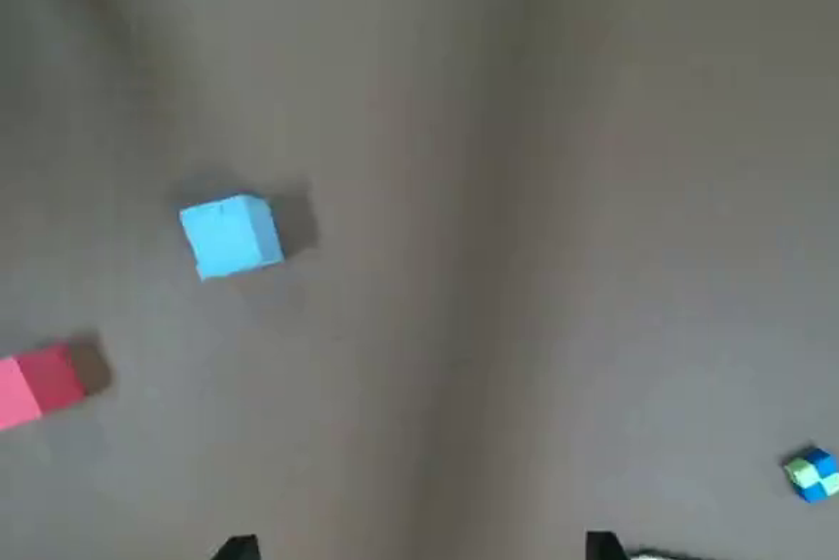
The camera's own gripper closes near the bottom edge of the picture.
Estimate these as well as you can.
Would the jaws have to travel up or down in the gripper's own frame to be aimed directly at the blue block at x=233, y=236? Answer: up
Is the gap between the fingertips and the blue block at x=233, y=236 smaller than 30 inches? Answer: yes
